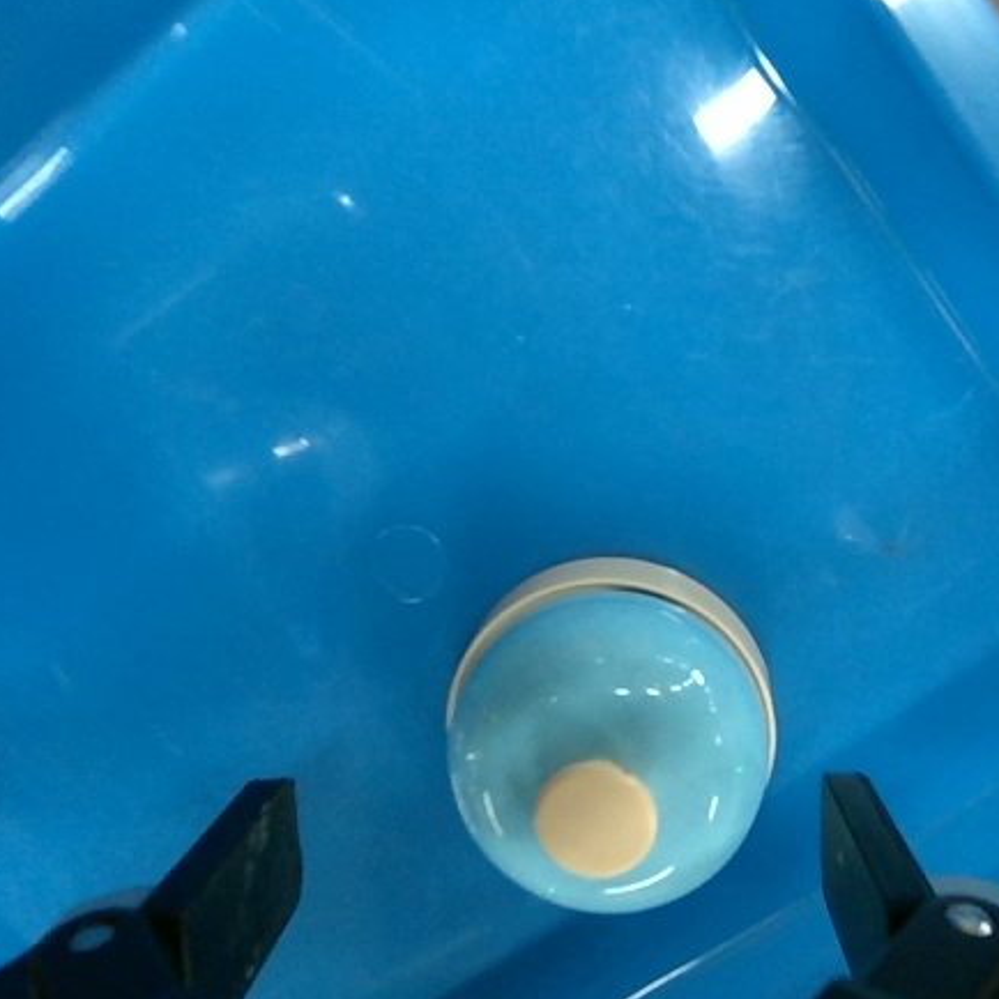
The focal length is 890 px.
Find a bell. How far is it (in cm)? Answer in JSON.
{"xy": [608, 735], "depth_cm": 13.9}
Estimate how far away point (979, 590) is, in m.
0.174
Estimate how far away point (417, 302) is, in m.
0.173
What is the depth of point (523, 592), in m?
0.171
